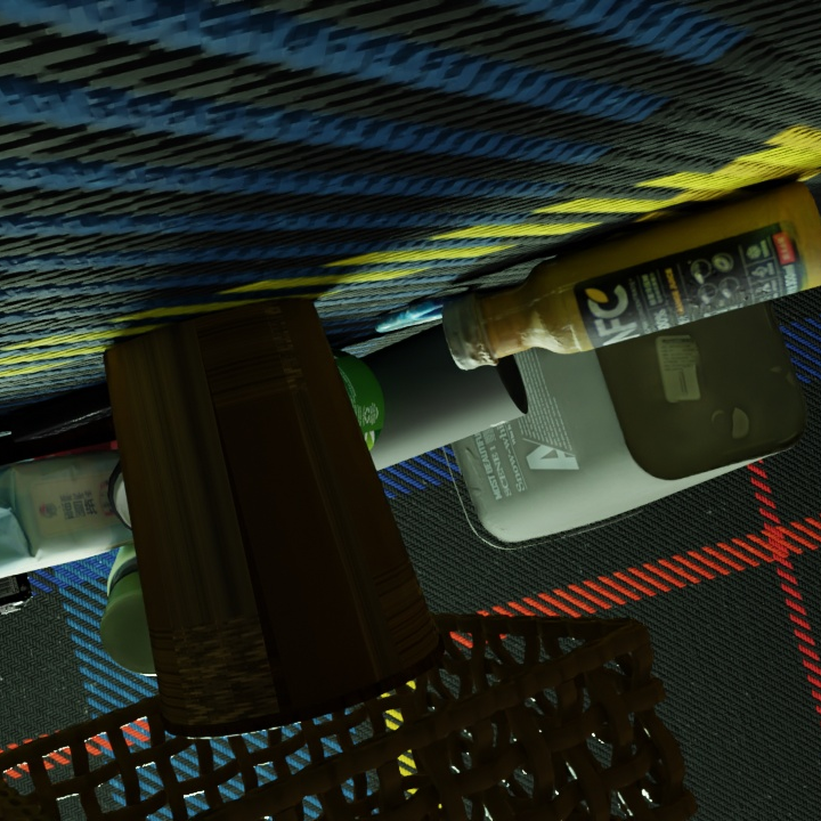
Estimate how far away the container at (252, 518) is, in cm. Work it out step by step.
Edge pixels: (204, 316), (312, 717)
Physical size ≈ 19.0 cm
Apparent size = √((312 - 204)² + (717 - 316)²) = 415 px
Focal length ≈ 1050 px
Distance = focal length · physical size / apparent size = 1050 · 19.0 / 415 = 48.1 cm
